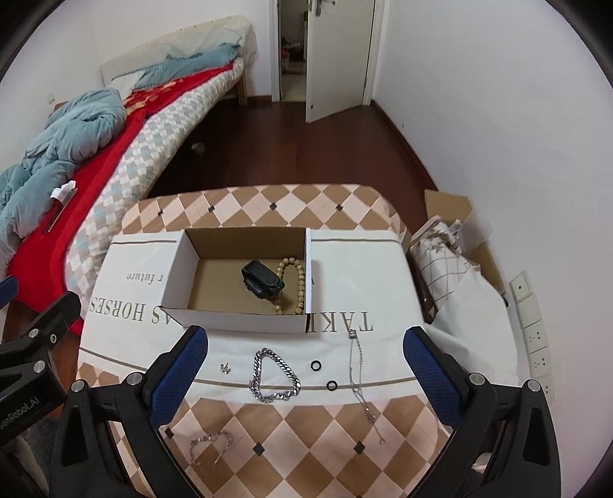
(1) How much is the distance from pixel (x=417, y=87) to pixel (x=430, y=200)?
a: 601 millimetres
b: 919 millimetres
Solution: b
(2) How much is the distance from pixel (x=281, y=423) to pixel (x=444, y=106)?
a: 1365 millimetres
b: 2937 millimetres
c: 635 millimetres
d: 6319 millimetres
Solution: a
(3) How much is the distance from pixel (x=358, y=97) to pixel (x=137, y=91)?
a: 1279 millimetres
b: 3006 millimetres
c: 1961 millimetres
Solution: c
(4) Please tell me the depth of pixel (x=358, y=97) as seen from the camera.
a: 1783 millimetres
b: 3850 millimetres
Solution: a
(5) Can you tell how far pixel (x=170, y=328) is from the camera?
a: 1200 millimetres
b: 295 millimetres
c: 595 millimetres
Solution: b
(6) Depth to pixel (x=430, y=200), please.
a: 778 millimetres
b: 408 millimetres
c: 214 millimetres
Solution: a
